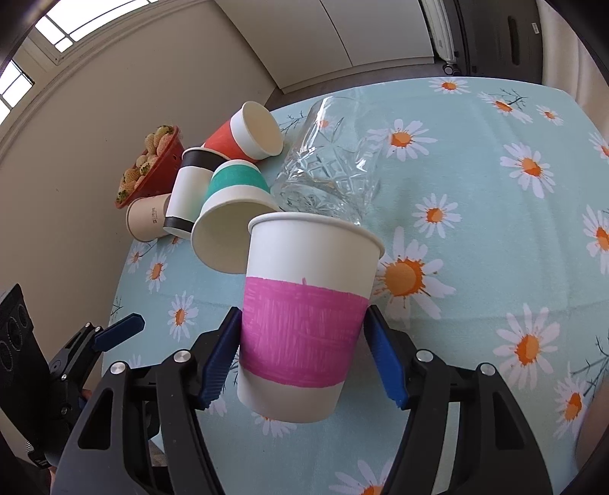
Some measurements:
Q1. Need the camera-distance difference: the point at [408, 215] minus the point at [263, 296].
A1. 63 mm farther.

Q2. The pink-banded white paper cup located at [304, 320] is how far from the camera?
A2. Depth: 90 mm.

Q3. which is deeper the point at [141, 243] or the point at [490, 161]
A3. The point at [141, 243] is deeper.

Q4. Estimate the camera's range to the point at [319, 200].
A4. Around 144 mm.

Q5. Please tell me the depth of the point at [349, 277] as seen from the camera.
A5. It's about 95 mm away.

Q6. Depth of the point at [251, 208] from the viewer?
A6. Depth: 152 mm.

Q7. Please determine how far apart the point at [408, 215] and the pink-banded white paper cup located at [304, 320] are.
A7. It comes to 118 mm.

